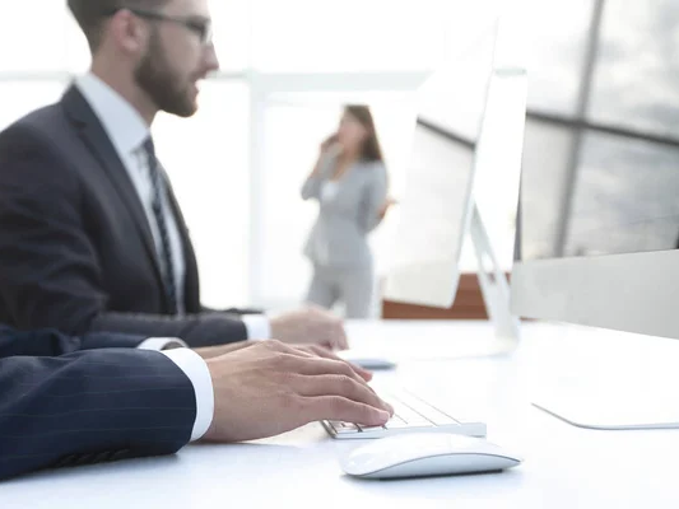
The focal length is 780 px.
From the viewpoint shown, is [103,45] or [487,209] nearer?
[487,209]

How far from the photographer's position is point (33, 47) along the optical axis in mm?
5412

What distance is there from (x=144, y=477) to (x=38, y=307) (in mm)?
823

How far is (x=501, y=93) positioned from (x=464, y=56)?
0.09m

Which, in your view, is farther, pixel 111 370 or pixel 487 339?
pixel 487 339

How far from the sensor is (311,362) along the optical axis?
0.67 m

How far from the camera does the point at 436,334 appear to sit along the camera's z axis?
165cm

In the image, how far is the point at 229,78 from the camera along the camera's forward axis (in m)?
5.35

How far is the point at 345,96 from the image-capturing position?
539 cm

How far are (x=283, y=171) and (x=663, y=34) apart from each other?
480 cm

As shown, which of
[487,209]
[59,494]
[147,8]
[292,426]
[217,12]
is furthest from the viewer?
[217,12]

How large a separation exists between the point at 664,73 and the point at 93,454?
0.54 m

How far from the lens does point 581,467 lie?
0.55 metres

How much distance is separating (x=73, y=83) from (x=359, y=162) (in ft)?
8.15

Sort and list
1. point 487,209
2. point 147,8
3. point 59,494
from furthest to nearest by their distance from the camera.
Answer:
point 147,8, point 487,209, point 59,494

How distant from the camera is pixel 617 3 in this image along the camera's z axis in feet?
2.41

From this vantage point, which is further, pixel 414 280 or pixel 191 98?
pixel 191 98

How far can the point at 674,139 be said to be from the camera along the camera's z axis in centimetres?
63

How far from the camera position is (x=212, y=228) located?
17.8ft

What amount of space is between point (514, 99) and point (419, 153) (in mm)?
291

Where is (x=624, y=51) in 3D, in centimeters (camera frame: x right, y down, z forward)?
(26, -18, 71)

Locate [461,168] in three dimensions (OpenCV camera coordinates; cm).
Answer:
(19, -13, 122)

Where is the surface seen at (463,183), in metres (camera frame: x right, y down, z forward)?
(0.19, -0.11, 1.19)
